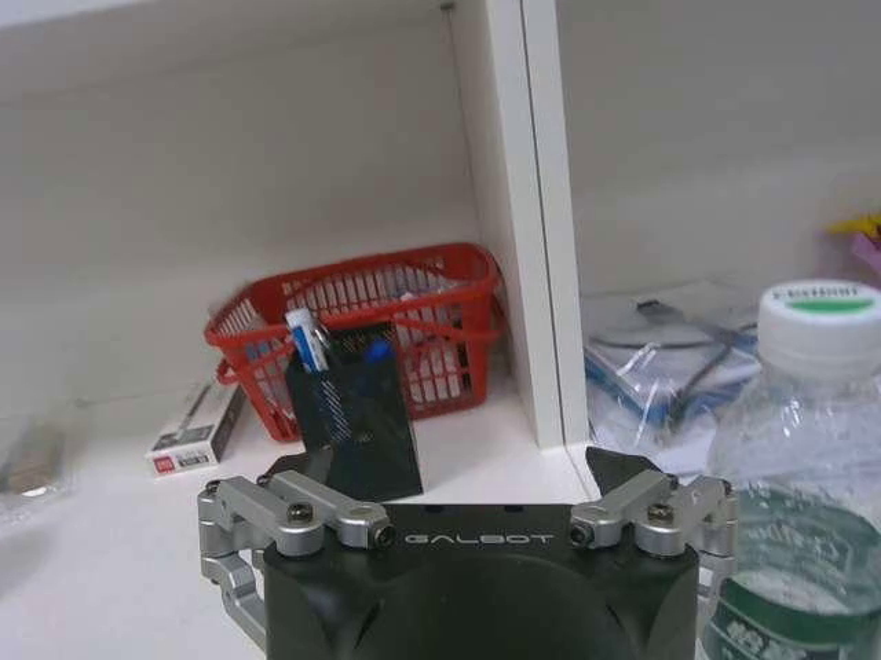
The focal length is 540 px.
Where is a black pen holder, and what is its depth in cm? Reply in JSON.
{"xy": [351, 420], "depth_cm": 35.6}
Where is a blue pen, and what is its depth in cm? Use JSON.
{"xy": [306, 337], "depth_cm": 38.5}
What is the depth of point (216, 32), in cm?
38.6
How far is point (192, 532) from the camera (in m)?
0.387
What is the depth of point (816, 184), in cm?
58.0
